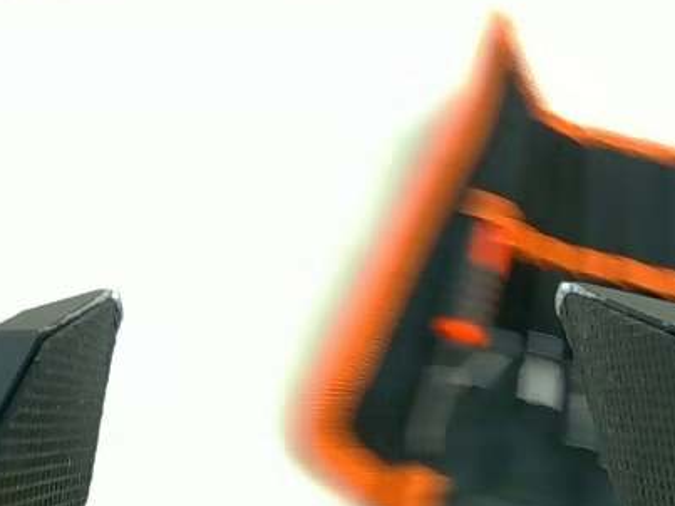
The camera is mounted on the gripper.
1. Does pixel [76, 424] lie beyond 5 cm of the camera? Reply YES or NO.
YES.
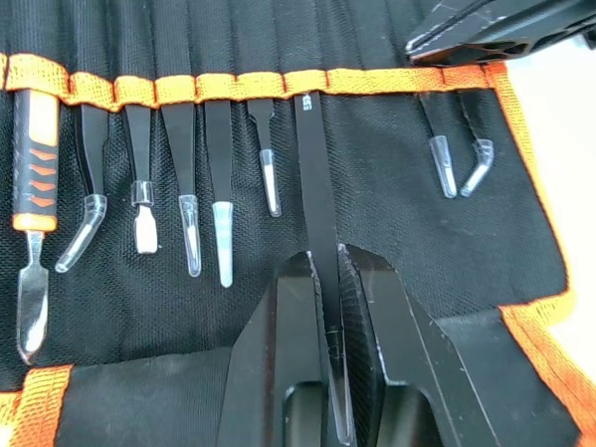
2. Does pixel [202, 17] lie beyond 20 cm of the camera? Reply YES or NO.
NO.
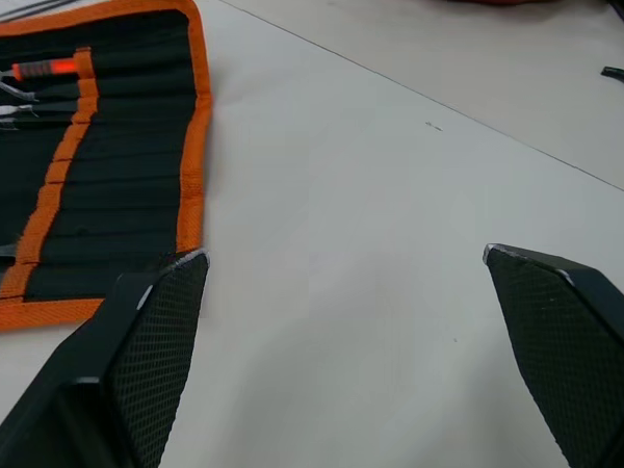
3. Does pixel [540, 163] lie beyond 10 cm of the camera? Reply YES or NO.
YES.
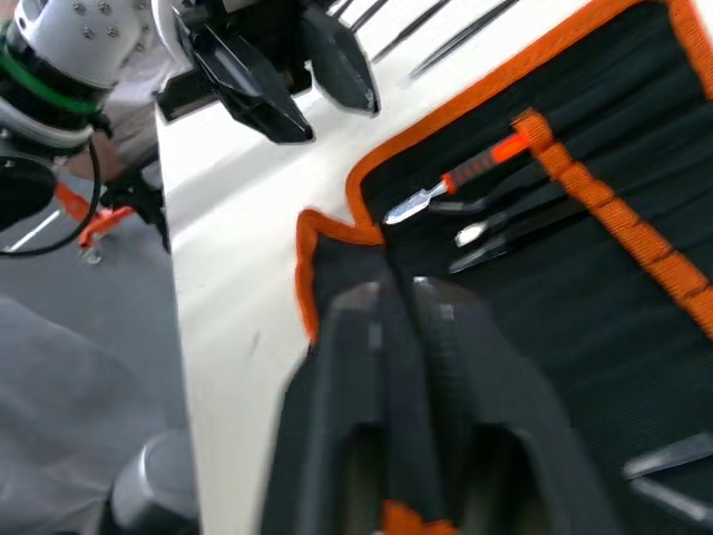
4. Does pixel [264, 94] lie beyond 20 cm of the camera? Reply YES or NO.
NO.
